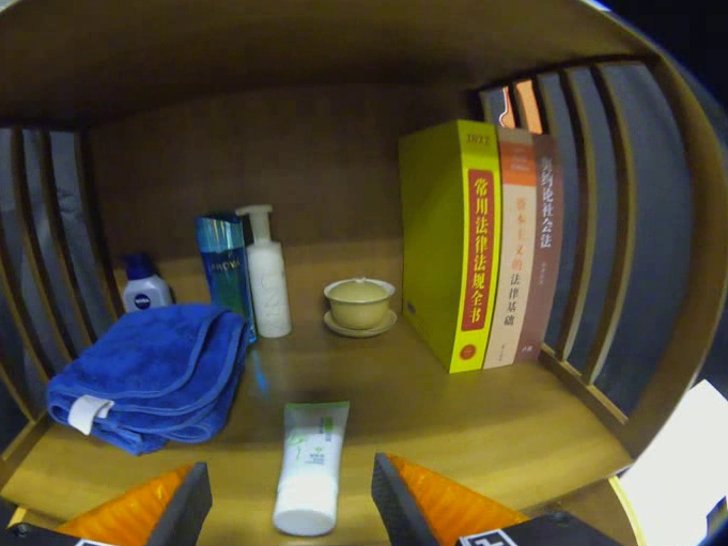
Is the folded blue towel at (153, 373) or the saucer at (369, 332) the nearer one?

folded blue towel

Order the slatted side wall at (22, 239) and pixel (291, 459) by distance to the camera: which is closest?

pixel (291, 459)

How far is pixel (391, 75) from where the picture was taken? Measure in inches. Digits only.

13.9

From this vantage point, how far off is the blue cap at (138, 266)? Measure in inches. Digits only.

14.4

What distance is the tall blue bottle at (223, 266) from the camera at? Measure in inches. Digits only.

14.1

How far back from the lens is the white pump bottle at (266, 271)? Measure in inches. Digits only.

15.3

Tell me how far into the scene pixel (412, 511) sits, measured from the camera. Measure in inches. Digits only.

3.4

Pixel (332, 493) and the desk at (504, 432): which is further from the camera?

desk at (504, 432)

